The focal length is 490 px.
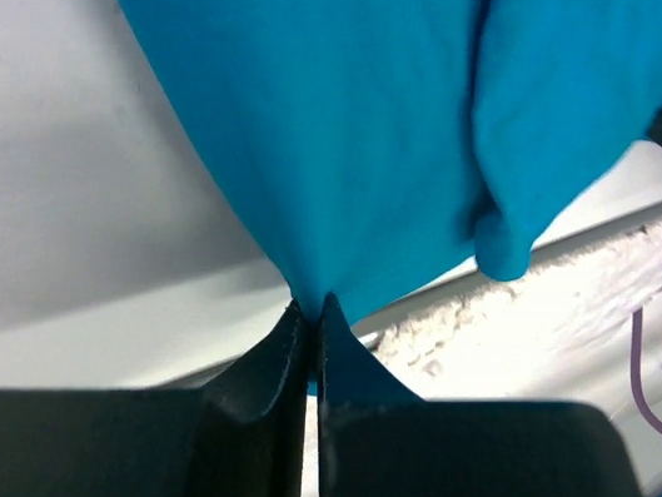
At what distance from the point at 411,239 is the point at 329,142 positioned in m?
0.054

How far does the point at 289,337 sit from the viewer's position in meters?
0.109

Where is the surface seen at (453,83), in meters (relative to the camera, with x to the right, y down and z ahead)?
(0.034, -0.046, 0.136)

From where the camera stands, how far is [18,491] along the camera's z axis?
0.030 m

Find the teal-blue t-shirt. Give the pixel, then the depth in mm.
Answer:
(356,104), 125 mm

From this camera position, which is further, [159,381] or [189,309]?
[159,381]

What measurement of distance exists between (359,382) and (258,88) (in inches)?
2.63

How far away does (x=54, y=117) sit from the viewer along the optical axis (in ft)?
0.331

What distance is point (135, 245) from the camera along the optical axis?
13.3cm

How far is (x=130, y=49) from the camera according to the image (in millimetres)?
98

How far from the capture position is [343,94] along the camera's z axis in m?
0.121

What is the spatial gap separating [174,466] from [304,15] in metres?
0.094

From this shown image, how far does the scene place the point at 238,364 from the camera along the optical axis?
9.4 cm

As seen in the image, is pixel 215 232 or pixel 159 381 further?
pixel 159 381

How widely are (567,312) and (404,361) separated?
13.4 centimetres

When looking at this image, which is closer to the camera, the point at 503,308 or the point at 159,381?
the point at 159,381

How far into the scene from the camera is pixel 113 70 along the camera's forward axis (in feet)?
0.327

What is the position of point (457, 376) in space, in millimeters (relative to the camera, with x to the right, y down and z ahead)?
(78, 78, 298)
